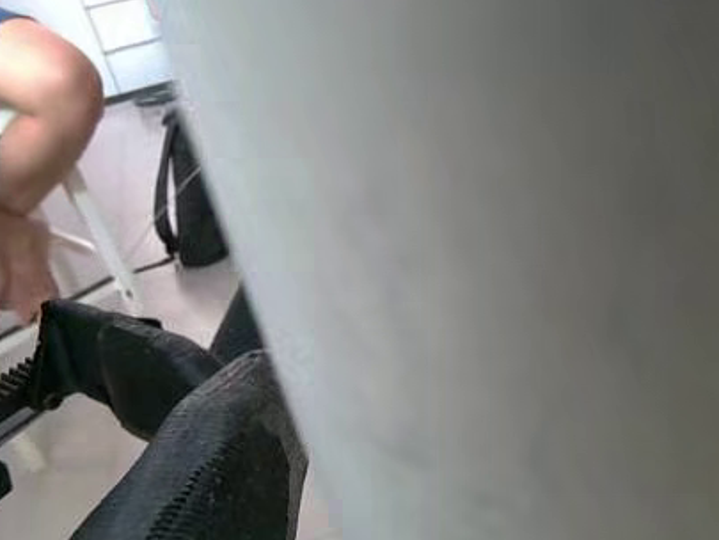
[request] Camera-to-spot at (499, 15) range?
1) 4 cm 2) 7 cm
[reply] 1) 4 cm
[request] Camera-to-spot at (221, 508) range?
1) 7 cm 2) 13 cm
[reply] 1) 7 cm
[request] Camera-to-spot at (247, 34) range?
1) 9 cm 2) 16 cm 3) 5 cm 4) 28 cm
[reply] 3) 5 cm
